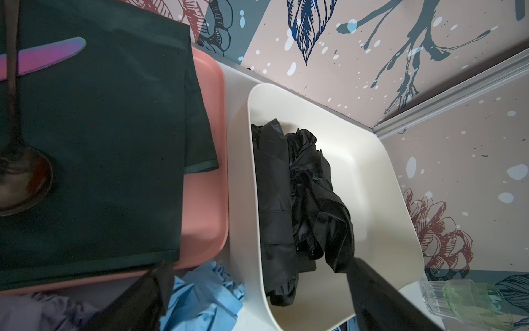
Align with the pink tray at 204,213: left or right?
Left.

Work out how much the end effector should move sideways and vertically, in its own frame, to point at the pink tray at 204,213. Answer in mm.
64mm left, 55mm down.

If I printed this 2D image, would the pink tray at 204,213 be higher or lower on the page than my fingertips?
Higher.

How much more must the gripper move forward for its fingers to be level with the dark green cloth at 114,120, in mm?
Roughly 118mm.

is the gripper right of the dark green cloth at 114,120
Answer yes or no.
Yes.

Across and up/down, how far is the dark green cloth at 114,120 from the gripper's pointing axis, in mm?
144mm left, 40mm up.

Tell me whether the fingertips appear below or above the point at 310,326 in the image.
Above.

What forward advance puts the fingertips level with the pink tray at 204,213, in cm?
10.1cm forward.

